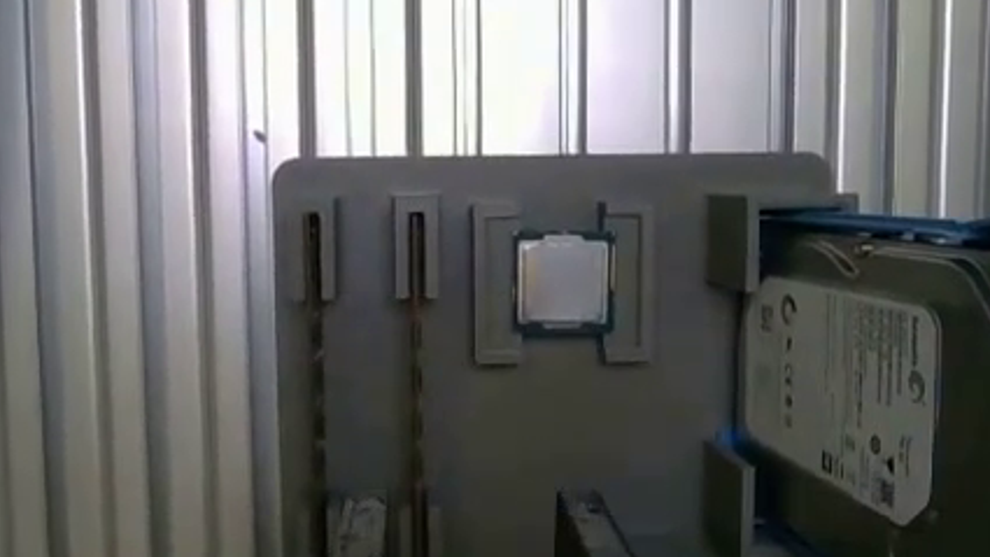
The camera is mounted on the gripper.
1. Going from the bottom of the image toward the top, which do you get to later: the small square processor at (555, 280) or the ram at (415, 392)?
the small square processor
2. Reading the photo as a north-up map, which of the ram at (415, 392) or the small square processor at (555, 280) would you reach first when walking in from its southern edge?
the ram
